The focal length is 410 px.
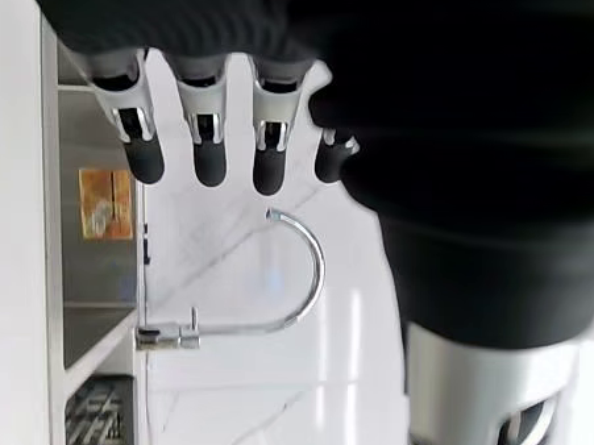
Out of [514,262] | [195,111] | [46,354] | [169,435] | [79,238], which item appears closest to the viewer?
[514,262]

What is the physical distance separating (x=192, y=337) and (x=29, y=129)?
444mm

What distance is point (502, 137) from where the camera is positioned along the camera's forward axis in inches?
1.92

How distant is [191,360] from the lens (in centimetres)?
76.3

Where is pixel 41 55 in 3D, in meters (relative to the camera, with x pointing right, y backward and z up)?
(-0.176, -0.282, 0.114)

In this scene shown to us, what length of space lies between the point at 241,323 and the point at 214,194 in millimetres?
261

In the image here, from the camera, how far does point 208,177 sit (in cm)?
18.1

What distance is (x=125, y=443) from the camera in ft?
1.88

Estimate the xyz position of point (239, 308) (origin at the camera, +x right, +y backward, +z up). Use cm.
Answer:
(-11.9, -79.0, -17.2)

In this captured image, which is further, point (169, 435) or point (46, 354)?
point (169, 435)

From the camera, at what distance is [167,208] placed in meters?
0.77

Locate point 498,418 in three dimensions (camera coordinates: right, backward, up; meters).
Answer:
(0.030, -0.061, -0.030)

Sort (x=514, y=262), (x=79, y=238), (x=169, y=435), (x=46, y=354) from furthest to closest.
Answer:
(x=169, y=435)
(x=79, y=238)
(x=46, y=354)
(x=514, y=262)

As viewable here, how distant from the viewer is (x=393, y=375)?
2.824 feet

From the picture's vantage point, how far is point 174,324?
2.076ft

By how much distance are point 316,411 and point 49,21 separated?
0.86 m

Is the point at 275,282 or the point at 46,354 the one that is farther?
the point at 275,282

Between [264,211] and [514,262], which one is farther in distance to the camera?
[264,211]

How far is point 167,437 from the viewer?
0.74 m

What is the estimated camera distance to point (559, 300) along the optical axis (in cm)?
5.3

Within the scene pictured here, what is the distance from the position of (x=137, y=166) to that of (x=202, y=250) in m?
0.63

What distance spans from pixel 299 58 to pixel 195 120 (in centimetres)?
8.2

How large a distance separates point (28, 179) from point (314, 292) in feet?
1.78
